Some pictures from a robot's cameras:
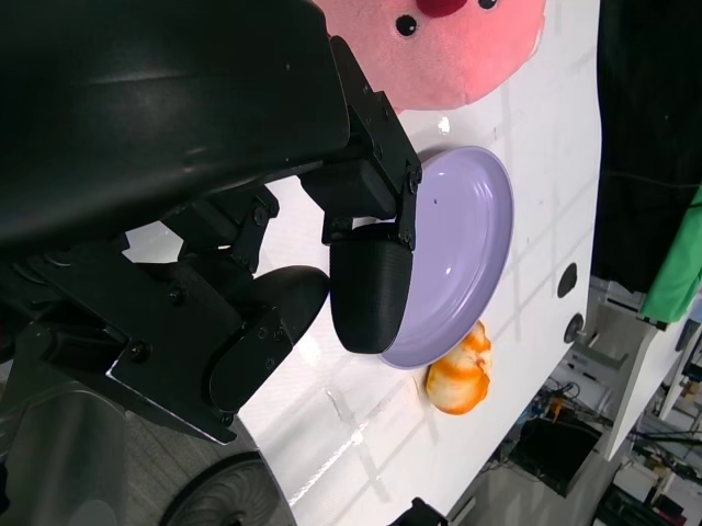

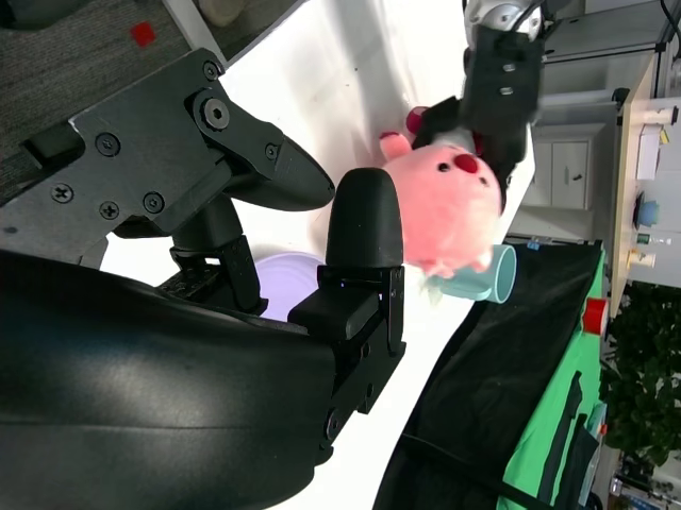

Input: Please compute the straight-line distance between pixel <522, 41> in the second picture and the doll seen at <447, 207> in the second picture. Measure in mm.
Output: 142 millimetres
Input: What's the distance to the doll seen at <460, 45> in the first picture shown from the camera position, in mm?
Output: 214 millimetres
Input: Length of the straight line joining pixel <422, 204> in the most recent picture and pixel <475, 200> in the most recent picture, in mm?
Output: 42 millimetres
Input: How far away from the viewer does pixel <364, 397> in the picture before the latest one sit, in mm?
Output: 408 millimetres
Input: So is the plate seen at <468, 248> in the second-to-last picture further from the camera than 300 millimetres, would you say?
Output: yes
